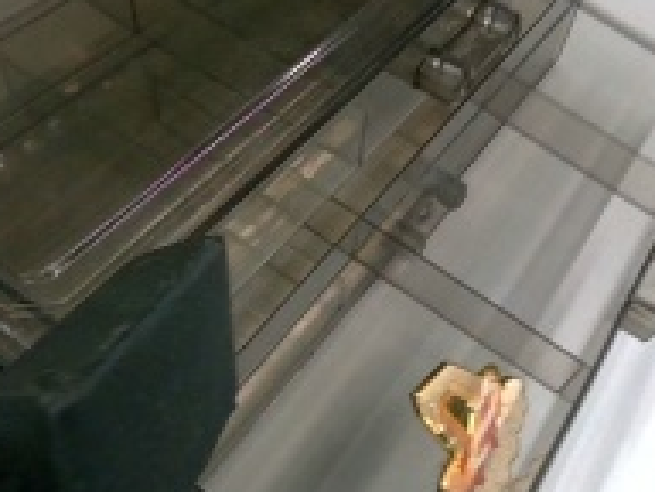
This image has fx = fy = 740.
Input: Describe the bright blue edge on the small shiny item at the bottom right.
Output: The edge of that small shiny item is gold, not bright blue.
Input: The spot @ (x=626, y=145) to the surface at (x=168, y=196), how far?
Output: ~20.5 cm.
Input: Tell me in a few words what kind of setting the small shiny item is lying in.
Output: A clear plastic divided organizer
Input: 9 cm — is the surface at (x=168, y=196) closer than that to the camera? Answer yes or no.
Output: No.
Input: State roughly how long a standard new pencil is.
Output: A standard new pencil is about 19 centimetres long.
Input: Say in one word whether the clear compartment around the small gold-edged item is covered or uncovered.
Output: Uncovered
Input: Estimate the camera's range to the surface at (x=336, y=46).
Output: ~14.2 cm.
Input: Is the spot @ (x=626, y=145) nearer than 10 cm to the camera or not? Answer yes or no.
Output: No.
